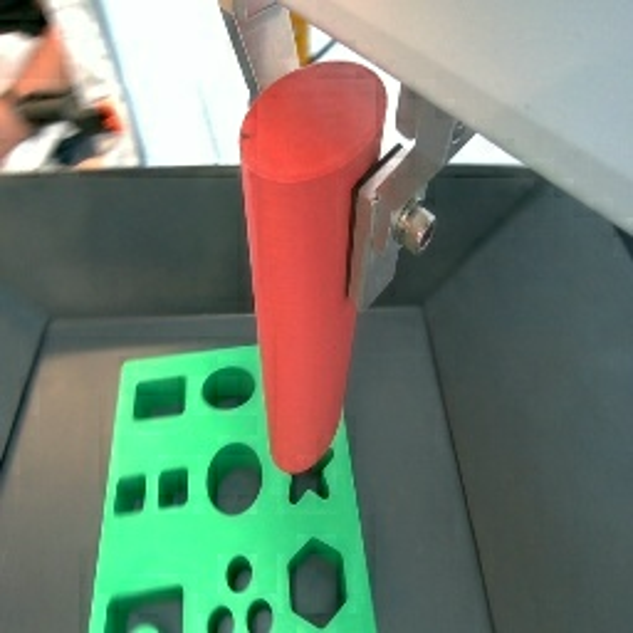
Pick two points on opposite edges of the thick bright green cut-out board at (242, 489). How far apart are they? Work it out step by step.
True size ≈ 23.0 cm
Opposite edges: (107, 489), (354, 489)
Size in the image = 354 − 107 = 247 px
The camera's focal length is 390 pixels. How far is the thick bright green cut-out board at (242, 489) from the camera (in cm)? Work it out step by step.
Depth = focal length × true size / size in the image = 390 × 23.0 / 247 = 36.3 cm
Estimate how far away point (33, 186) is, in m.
0.396
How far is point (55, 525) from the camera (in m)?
0.386
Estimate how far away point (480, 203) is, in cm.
44.4
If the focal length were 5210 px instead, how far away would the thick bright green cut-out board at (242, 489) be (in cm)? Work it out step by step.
Depth = focal length × true size / size in the image = 5210 × 23.0 / 247 = 485.1 cm
